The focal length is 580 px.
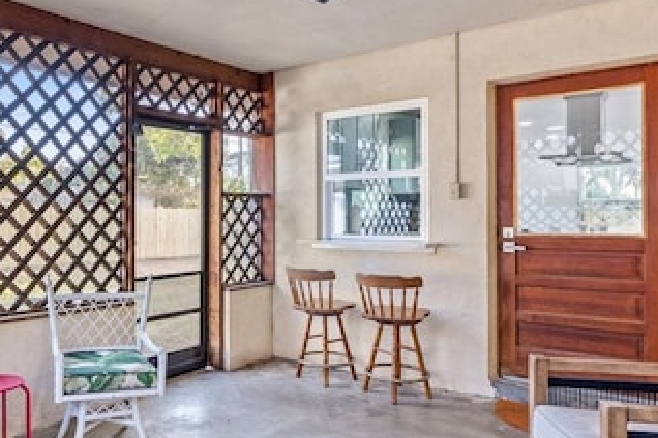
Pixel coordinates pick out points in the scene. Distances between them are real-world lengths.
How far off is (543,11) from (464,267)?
1602 mm

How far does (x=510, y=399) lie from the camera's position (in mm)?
3673

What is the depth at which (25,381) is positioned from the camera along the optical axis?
114 inches

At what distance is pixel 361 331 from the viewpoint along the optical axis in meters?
4.42

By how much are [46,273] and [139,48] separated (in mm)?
1615

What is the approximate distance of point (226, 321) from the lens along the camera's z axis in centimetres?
432

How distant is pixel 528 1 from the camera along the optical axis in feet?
11.4

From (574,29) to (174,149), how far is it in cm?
259

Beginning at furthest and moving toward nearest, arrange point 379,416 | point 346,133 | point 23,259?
point 346,133 > point 379,416 > point 23,259

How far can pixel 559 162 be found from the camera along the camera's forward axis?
3866 millimetres

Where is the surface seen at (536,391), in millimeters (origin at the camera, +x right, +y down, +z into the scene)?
(760, 659, 2426)

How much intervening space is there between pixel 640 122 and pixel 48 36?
3371 mm

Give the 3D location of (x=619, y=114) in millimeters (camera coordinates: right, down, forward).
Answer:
(1597, -597, 3704)

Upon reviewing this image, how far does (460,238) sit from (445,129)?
734mm

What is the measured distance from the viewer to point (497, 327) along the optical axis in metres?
4.00

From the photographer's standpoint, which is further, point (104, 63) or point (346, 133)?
point (346, 133)

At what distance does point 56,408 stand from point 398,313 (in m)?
2.29

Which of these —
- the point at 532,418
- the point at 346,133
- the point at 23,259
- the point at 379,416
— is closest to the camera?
the point at 532,418

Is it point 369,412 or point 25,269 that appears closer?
point 25,269

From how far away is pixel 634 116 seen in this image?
366 centimetres

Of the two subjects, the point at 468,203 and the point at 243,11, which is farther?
the point at 468,203

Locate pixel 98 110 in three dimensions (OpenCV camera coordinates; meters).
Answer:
(-1.44, -0.68, 3.40)

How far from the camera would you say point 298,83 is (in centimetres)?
469
